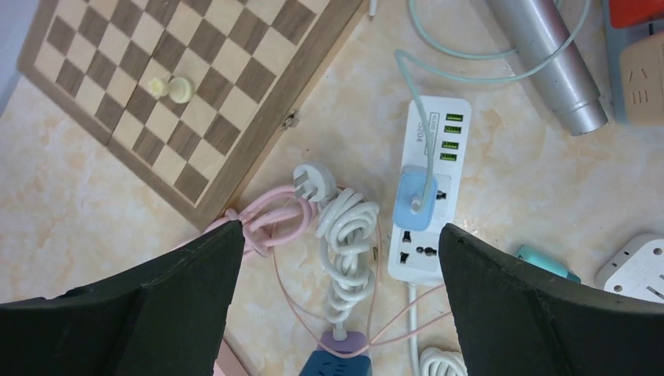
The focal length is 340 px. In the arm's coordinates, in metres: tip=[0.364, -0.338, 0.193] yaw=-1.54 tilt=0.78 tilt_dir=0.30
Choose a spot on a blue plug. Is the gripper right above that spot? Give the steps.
Blue plug: at (415, 203)
Spot straight below the gripper: (385, 185)
Gap right in the picture ~ 0.030 m
Gap up in the picture ~ 0.000 m
Picture right, in the arm's axes = (cos(yaw), sin(yaw)) = (cos(-1.54), sin(-1.54)) = (0.031, -1.000)
Picture up, in the arm's axes = (-sin(yaw), cos(yaw)) = (1.000, 0.031)
Move = gap right * picture right + gap up * picture up = 0.030 * (0.031, -1.000) + 0.000 * (1.000, 0.031) = (0.001, -0.030) m
Target = tip + move = (0.364, -0.338) + (0.001, -0.030) = (0.365, -0.368) m
Length of the move = sqrt(0.001**2 + (-0.030)**2) = 0.030 m
Lined up (within 0.02 m)? 0.030 >= 0.02, so no
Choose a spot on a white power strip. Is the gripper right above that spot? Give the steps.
White power strip: at (420, 258)
Spot straight below the gripper: (385, 185)
Gap right in the picture ~ 0.035 m
Gap up in the picture ~ -0.058 m
Picture right, in the arm's axes = (cos(yaw), sin(yaw)) = (cos(-1.54), sin(-1.54)) = (0.031, -1.000)
Picture up, in the arm's axes = (-sin(yaw), cos(yaw)) = (1.000, 0.031)
Move = gap right * picture right + gap up * picture up = 0.035 * (0.031, -1.000) + (-0.058) * (1.000, 0.031) = (-0.057, -0.037) m
Target = tip + move = (0.364, -0.338) + (-0.057, -0.037) = (0.307, -0.375) m
Length of the move = sqrt((-0.057)**2 + (-0.037)**2) = 0.068 m
Lined up (within 0.02 m)? 0.068 >= 0.02, so no
